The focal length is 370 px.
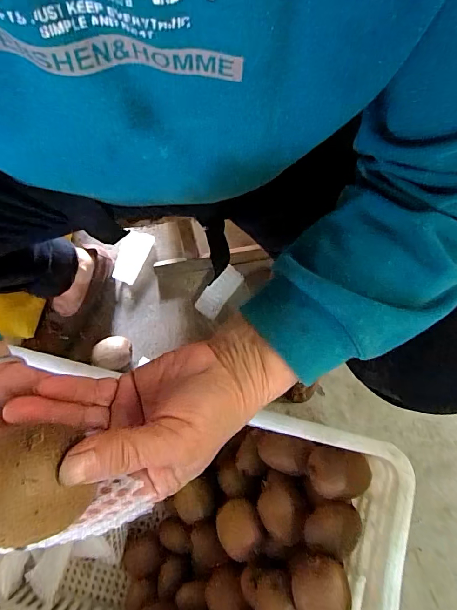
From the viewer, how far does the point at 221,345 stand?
0.811 ft

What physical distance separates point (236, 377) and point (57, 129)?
0.177m

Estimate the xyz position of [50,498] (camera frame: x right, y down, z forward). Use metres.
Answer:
(-0.080, 0.087, 0.167)

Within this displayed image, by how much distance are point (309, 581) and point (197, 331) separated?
0.385 m

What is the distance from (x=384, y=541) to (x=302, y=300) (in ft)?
0.884

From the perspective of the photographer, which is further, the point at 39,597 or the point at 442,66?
the point at 39,597

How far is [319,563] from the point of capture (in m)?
0.366

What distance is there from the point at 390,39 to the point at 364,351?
0.541 feet

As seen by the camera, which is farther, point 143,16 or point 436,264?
point 436,264

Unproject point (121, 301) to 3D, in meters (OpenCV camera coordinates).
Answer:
(-0.192, -0.005, 0.667)

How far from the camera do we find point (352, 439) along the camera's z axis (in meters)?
0.358

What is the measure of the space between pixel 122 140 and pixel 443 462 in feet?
2.156

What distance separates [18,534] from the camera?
0.522 feet

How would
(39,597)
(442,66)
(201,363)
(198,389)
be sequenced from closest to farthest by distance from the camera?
(442,66) < (198,389) < (201,363) < (39,597)

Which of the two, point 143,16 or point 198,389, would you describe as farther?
point 198,389

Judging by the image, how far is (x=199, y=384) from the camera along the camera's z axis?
21.5 cm

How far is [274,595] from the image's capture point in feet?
1.230

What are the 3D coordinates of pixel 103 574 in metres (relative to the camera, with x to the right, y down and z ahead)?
(-0.187, 0.403, 0.556)

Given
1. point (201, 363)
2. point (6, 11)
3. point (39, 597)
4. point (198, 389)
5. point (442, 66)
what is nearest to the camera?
point (6, 11)

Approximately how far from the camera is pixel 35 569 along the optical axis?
0.535 meters

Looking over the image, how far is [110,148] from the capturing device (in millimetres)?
222

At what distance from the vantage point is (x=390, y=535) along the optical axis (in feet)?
1.117

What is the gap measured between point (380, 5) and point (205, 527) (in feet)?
1.794
